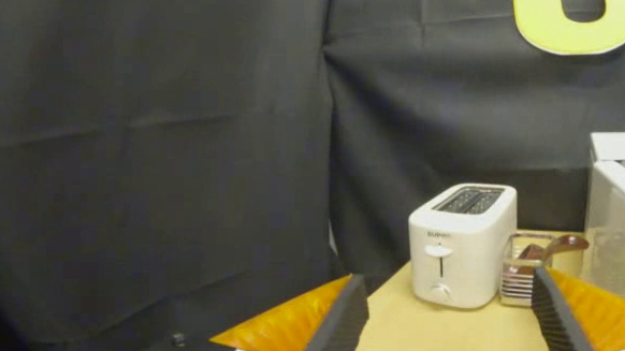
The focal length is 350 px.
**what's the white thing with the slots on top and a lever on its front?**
it's a toaster.

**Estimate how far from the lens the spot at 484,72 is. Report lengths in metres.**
about 0.66 metres

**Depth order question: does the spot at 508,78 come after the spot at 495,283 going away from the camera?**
yes

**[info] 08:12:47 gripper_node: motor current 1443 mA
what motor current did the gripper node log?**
it logged a motor current of 1443 mA.

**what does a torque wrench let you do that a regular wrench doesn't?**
it lets you tighten a bolt to a specific torque.

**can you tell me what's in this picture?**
a robot gripper with orange fingers is reaching toward a light wooden table holding a few kitchen items, with dark fabric hanging behind.

